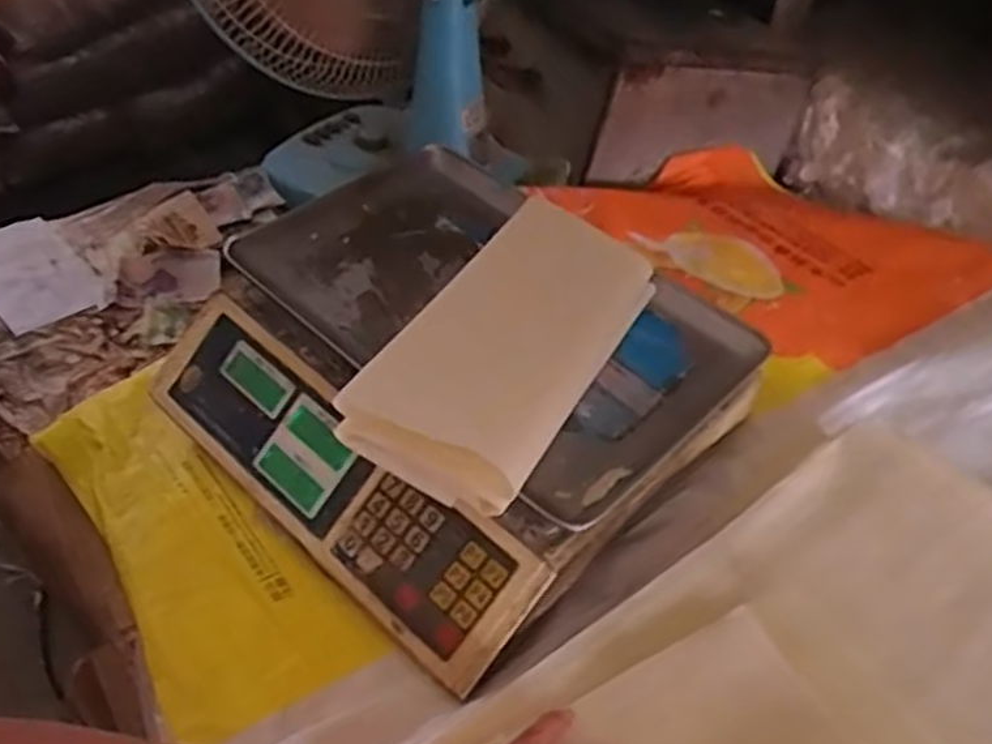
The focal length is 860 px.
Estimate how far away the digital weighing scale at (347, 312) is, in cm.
61.7
